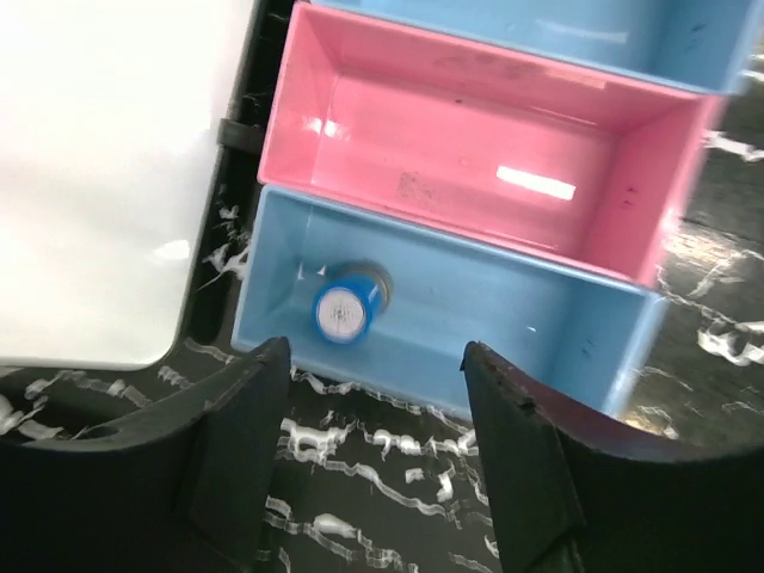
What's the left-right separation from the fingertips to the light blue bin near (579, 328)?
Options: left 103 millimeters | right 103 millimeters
right 103 millimeters

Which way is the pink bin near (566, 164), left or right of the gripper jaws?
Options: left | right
right

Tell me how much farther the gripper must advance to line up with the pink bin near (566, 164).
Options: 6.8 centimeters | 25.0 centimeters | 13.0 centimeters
13.0 centimeters

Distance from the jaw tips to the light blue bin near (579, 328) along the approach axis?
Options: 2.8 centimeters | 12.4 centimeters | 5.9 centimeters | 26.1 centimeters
5.9 centimeters

